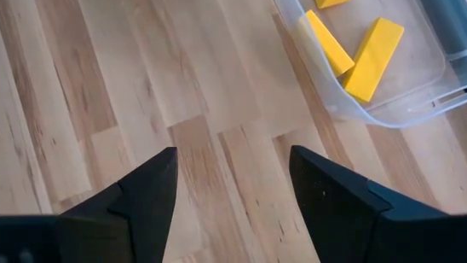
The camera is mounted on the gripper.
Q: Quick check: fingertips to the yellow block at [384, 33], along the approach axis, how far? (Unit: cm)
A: 16.4 centimetres
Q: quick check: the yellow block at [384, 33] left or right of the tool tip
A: Right
